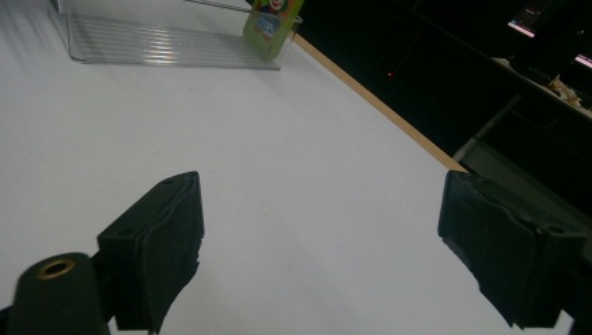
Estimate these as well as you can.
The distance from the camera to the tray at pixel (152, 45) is 34 cm.
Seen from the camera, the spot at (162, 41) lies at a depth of 35 cm.
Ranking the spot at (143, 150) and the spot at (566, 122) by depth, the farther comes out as the spot at (566, 122).
